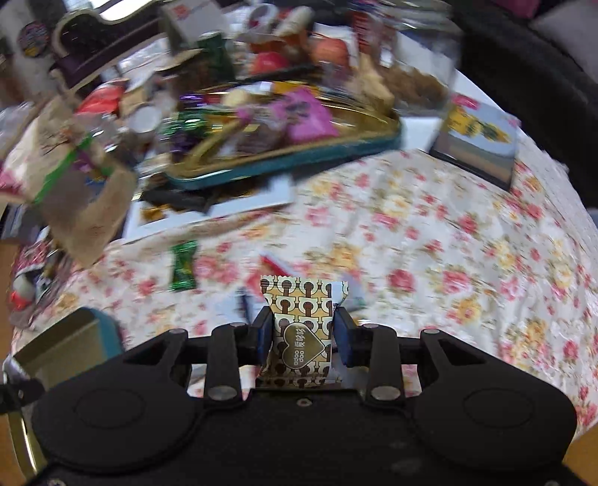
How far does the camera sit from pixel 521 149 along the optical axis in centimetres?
30.5

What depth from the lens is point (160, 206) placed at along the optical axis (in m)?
0.331

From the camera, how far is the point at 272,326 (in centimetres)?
12.9

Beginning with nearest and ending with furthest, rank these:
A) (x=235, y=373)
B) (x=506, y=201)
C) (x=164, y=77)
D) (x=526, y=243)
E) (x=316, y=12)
(x=235, y=373) < (x=526, y=243) < (x=506, y=201) < (x=164, y=77) < (x=316, y=12)

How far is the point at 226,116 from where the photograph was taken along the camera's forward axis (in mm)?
303

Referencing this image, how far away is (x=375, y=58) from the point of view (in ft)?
1.060

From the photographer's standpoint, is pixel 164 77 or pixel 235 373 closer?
pixel 235 373

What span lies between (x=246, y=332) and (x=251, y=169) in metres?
0.227

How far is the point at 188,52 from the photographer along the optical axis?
1.154ft

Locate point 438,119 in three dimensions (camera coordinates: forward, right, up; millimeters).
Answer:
(363, 204, 195)

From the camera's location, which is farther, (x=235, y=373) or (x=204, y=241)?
(x=204, y=241)

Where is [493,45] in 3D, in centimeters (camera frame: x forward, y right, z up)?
(52.7, 56.2, 60.1)

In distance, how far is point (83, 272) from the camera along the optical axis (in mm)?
282

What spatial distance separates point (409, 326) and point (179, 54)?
0.521 m

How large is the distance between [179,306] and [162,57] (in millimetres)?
2563

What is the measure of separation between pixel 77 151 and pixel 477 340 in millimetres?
512

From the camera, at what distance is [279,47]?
49.1 cm

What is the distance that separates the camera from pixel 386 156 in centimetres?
29.6

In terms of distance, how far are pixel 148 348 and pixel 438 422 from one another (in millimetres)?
83

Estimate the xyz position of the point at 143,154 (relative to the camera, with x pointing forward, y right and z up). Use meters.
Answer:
(0.386, -0.267, 0.150)

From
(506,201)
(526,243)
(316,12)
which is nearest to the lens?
(526,243)

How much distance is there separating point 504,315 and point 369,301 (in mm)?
137

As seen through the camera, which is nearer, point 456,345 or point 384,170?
point 456,345
